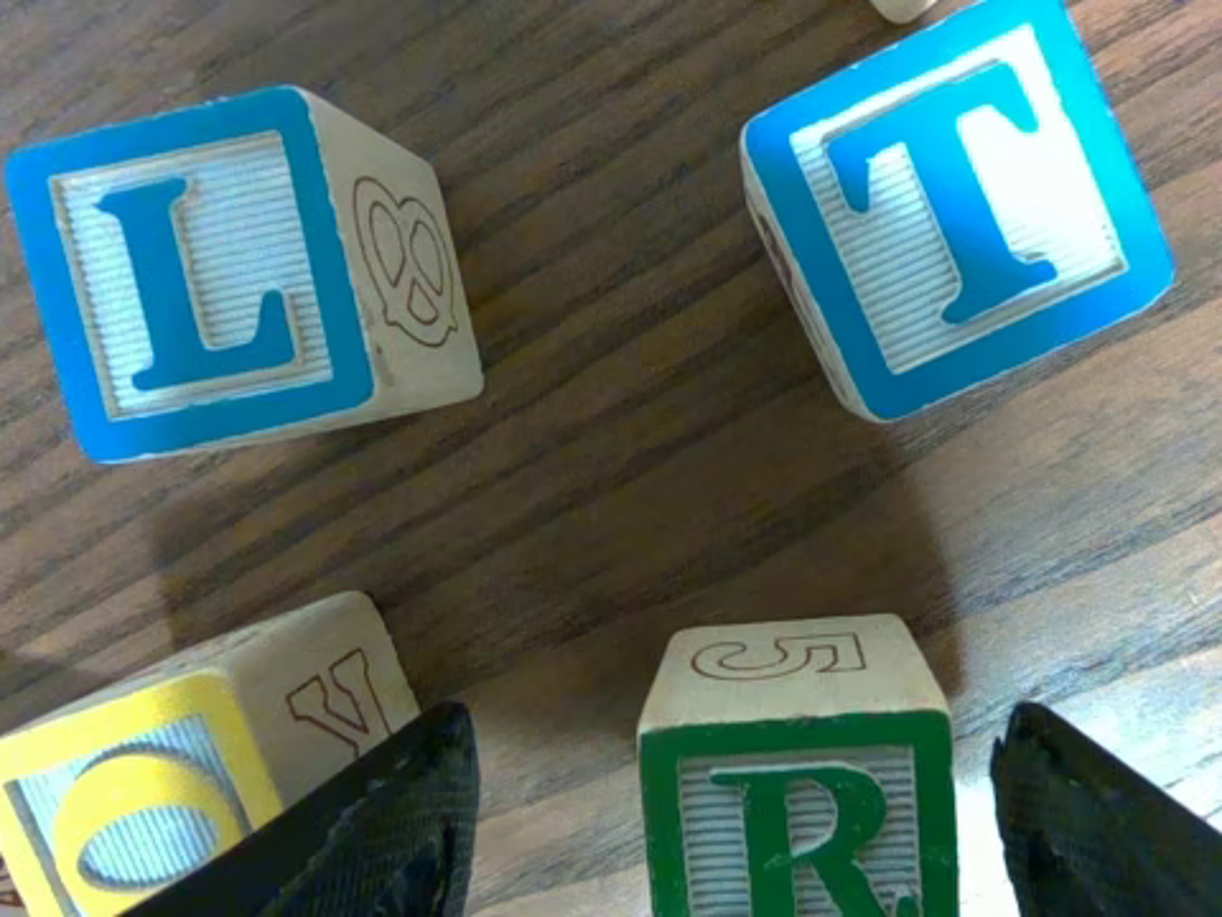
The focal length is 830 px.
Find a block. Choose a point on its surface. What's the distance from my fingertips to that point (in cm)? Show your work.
Where the fingertips would meet: pixel (720, 752), depth ≈ 9.5 cm
Block: pixel (232, 227), depth ≈ 7.4 cm
Ahead = object depth - fingertip depth = 7.4 - 9.5 = -2.1 cm
Right of the fingertips ≈ -4.4 cm
Down from the fingertips ≈ -5.5 cm
Distance = √(ahead² + right² + down²) = √((-2.1)² + (-4.4)² + (-5.5)²) = 7.3 cm
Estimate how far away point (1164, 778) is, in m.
0.107
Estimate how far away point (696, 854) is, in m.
0.078
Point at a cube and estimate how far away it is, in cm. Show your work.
Position in the image: (793, 727)
Edge pixels: (640, 766), (950, 766)
Span in the image = 950 - 640 = 310 px
Physical span ≈ 2.9 cm
Depth = focal length · physical span / span in the image = 830 · 2.9 / 310 = 7.8 cm
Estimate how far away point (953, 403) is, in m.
0.103
